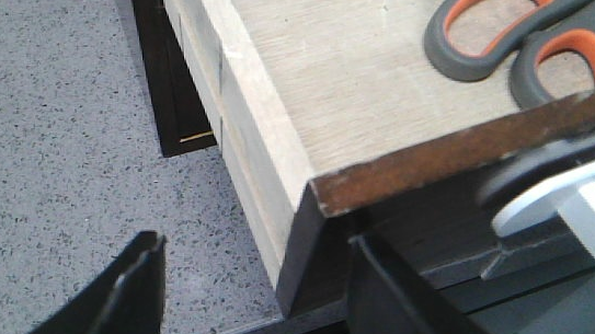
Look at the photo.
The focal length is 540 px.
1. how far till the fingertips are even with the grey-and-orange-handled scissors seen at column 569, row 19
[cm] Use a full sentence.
The forward distance from the fingertips along the gripper's axis to the grey-and-orange-handled scissors seen at column 569, row 19 is 12.5 centimeters.
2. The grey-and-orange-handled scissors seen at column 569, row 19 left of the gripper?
no
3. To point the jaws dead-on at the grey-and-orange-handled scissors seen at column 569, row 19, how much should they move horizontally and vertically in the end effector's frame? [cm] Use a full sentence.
The alignment correction needed for the grey-and-orange-handled scissors seen at column 569, row 19 in the gripper's frame is 13.0 centimeters to the right and 3.1 centimeters up.
